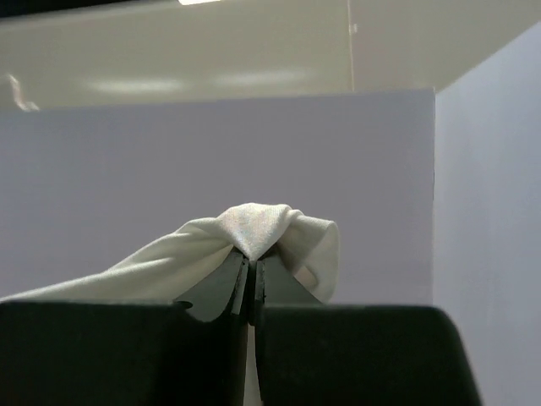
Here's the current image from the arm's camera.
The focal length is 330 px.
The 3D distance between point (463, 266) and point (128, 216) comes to thirty inches.
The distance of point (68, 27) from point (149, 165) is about seventeen inches.
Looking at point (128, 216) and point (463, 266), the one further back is point (128, 216).
